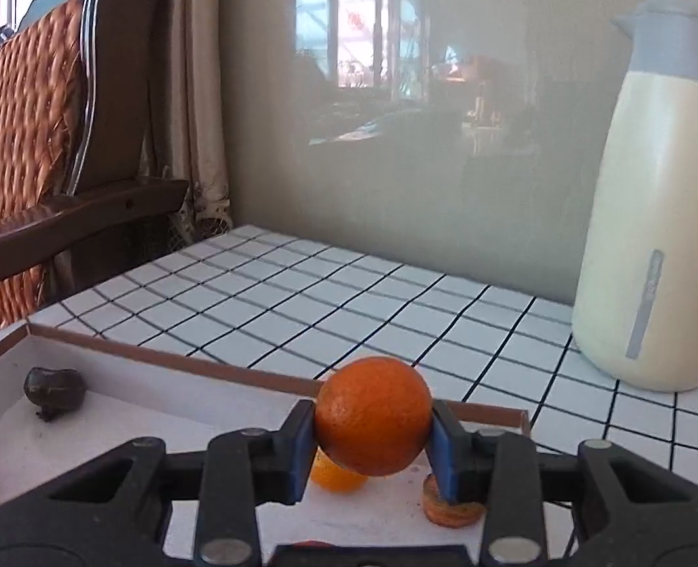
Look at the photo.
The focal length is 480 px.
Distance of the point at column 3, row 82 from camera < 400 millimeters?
No

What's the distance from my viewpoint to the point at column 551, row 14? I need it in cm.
Roughly 38 centimeters

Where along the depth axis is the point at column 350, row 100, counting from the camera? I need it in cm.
Roughly 53 centimeters

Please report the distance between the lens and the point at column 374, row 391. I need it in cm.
Roughly 13 centimeters

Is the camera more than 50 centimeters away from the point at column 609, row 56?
No

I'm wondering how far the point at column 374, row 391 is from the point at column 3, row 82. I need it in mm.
Roughly 948 millimeters

